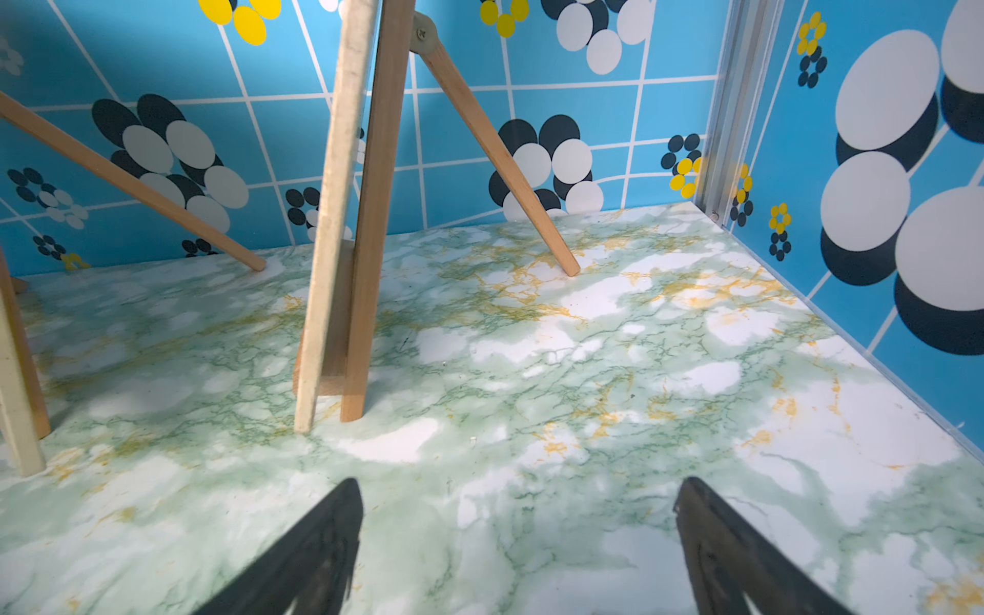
Query: How far ahead along the tool axis is the easel leg near x=394, y=78 from the TCP (centimetres)?
Result: 14.1 cm.
Query: What is the vertical displacement of the easel leg near x=394, y=78 from the gripper axis in the end effector's frame (centimetres)?
Result: That's 10.5 cm up, gripper frame.
Query: Estimate how far the easel leg near x=394, y=78 sits to the left or right of the gripper tips. (Unit: centimetres)
Result: 6.1 cm left, approximately.
